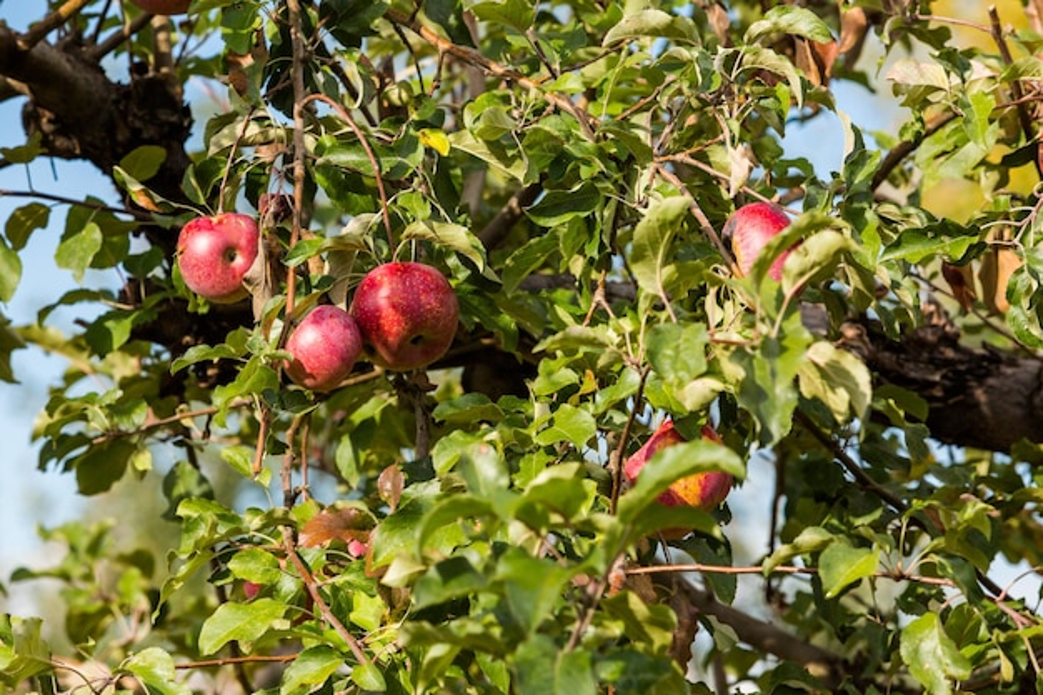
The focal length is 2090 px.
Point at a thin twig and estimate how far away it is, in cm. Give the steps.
Position in the image: (494, 69)
Endpoints: (385, 12), (593, 122)
Size in pixels = √((593 - 385)² + (122 - 12)²) = 235 px
Real size ≈ 19.3 cm
Depth = focal length × real size / size in pixels = 2090 × 19.3 / 235 = 171.6 cm
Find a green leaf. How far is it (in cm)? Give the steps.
Position in the image: (768, 382)
Endpoints: (765, 445), (772, 337)
Size in pixels = √((772 - 765)² + (445 - 337)²) = 108 px
Real size ≈ 6.3 cm
Depth = focal length × real size / size in pixels = 2090 × 6.3 / 108 = 121.9 cm
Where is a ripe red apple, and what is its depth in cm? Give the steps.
Position in the image: (683, 487)
Endpoints: (645, 442), (715, 507)
Size in pixels = √((715 - 645)² + (507 - 442)²) = 96 px
Real size ≈ 6.8 cm
Depth = focal length × real size / size in pixels = 2090 × 6.8 / 96 = 148.0 cm
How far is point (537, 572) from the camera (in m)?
1.144
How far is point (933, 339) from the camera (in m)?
2.083
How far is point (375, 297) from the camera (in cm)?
152.3
